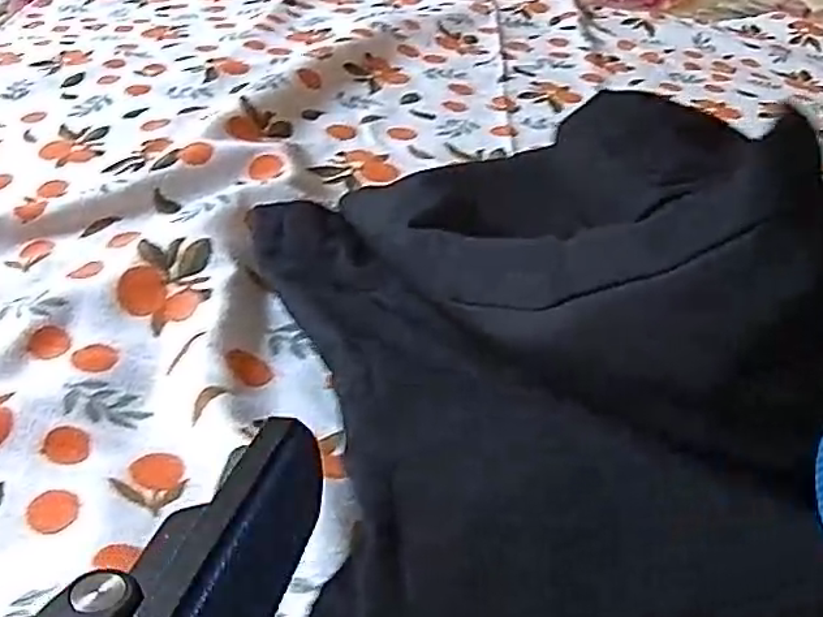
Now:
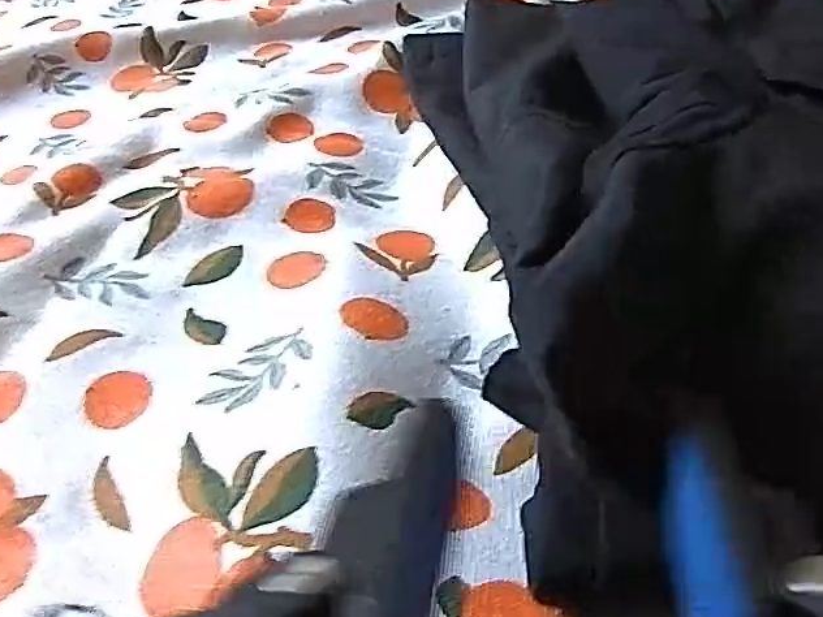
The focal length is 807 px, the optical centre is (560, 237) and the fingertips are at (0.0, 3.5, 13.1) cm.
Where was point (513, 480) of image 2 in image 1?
out of view
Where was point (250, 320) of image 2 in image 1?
[13, 569]
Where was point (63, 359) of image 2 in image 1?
out of view
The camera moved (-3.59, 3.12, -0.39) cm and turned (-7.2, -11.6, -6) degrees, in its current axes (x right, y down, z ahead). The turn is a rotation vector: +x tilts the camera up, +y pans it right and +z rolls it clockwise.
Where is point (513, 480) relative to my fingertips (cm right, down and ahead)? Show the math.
Same point in image 1: out of view, so can't triangulate
Estimated depth ~ 17.9 cm
Right of the camera ~ -1.1 cm
Down from the camera ~ 5.6 cm
Offset = (right, down, depth) - fingertips = (-1.1, 5.6, 17.9) - (0.0, 3.5, 13.1) = (-1.1, 2.1, 4.8) cm
Between the fingers? no
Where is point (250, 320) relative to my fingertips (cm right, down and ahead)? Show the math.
Same point in image 1: (13, 569)
Lens distortion: too large to triangulate
Estimated depth ~ 21.6 cm
Right of the camera ~ -8.8 cm
Down from the camera ~ 2.4 cm
Offset = (right, down, depth) - fingertips = (-8.8, 2.4, 21.6) - (0.0, 3.5, 13.1) = (-8.8, -1.1, 8.5) cm
Between the fingers? no
